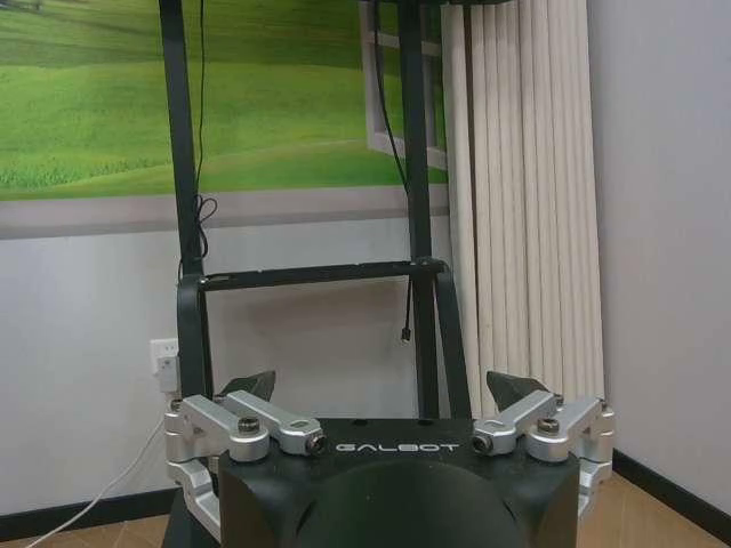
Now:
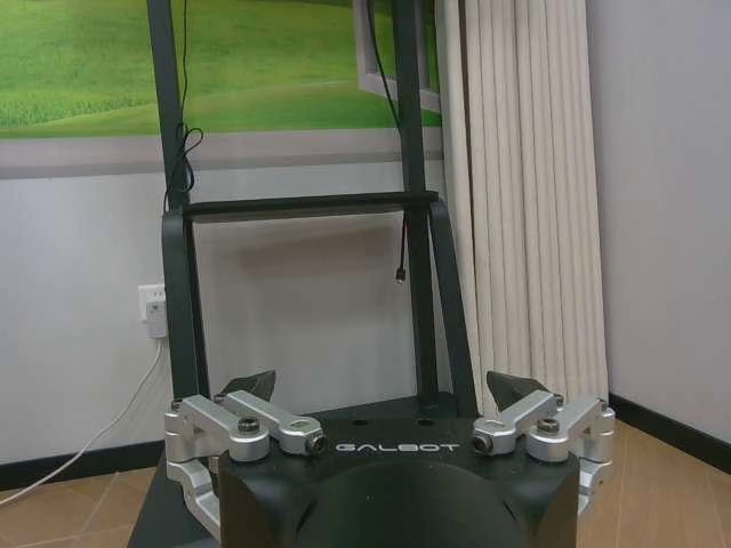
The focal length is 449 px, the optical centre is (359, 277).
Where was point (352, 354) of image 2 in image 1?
[357, 404]
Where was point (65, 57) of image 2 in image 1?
[85, 121]
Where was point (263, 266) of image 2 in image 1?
[272, 320]
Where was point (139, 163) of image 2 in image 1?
[154, 222]
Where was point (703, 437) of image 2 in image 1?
[698, 503]
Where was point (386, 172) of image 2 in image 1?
[393, 228]
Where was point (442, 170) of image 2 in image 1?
[448, 226]
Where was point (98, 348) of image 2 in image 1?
[111, 400]
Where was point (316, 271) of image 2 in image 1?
[324, 324]
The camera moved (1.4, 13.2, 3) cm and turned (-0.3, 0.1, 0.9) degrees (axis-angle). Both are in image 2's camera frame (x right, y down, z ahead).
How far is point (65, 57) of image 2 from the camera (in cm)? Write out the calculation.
In image 1: (85, 121)
Lens distortion: small
Corrected for the turn = (85, 121) rotated by (0.3, -0.1, -0.9) degrees = (81, 123)
Shift in y = 123 - 57 = 66 px
Pixels from centre = 123 - 277 = -154 px
Depth = (focal length × move down - pixels from centre × move ahead) / shift = (449 × 13.2 - (-154) × 3) / 66 = (5926.8 - (-462)) / 66 = 6388.8 / 66 = 96.8 cm
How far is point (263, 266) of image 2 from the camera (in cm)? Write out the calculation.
In image 1: (272, 320)
Lens distortion: small
Corrected for the turn = (272, 320) rotated by (0.3, -0.1, -0.9) degrees = (272, 319)
Shift in y = 319 - 266 = 53 px
Pixels from centre = 319 - 277 = 42 px
Depth = (focal length × move down - pixels from centre × move ahead) / shift = (449 × 13.2 - 42 × 3) / 53 = (5926.8 - 126) / 53 = 5800.8 / 53 = 109.4 cm
